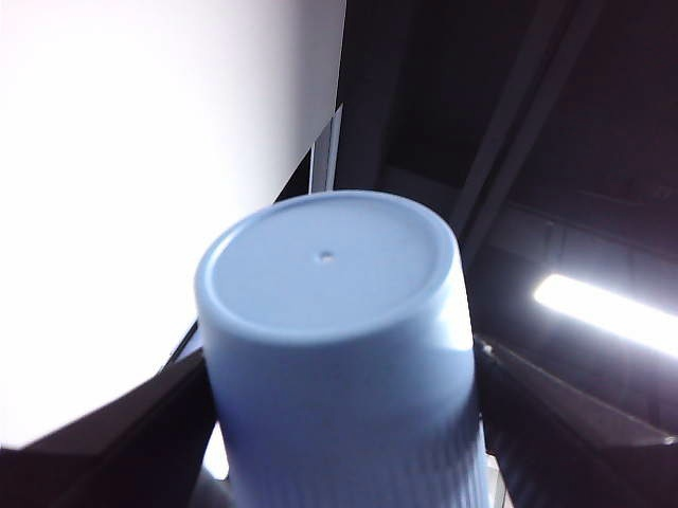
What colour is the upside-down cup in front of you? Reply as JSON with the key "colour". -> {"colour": "pale blue"}
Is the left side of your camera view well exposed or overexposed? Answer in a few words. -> Overexposed, almost pure white
Depth-wise, the surface at (206, 47) or the surface at (302, 276): which comes first? -> the surface at (302, 276)
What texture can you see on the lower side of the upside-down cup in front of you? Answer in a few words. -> Fine vertical ridges
camera to the pale blue cup @ (328, 275) distance pls
(Unit: millimeters) No need to be exact. -> roughly 96 mm
